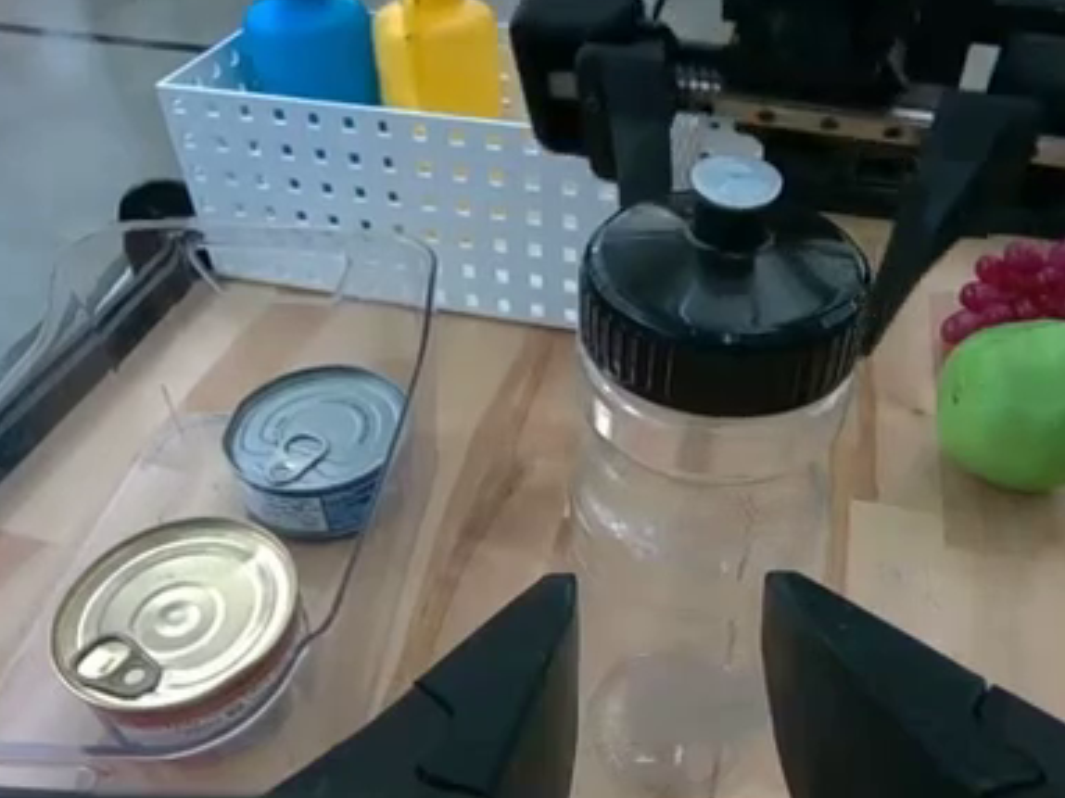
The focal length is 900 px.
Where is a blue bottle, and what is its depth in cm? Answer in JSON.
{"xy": [304, 31], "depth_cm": 51.0}
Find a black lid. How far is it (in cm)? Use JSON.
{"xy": [727, 276], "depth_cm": 19.5}
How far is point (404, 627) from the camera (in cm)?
37.7
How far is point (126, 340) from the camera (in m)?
0.507
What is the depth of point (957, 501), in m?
0.433
